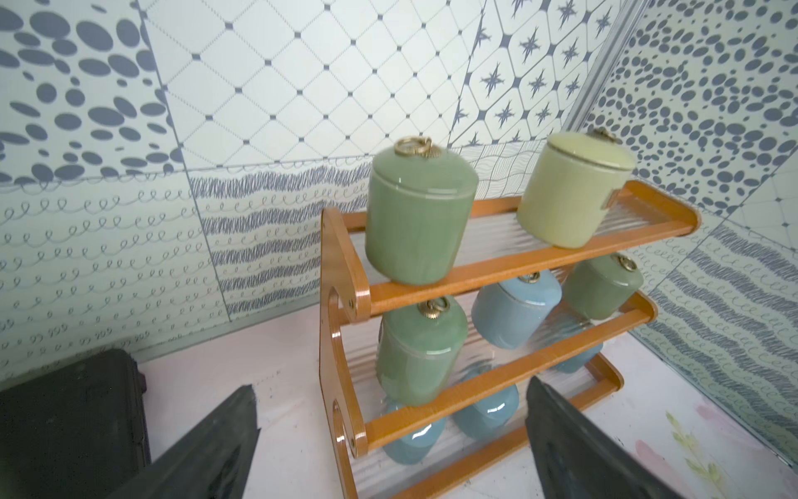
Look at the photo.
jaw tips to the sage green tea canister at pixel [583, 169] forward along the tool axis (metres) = 0.182
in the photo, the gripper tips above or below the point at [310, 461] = above
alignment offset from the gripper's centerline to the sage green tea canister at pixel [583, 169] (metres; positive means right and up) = 0.165, 0.031
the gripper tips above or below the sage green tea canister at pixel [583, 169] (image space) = below
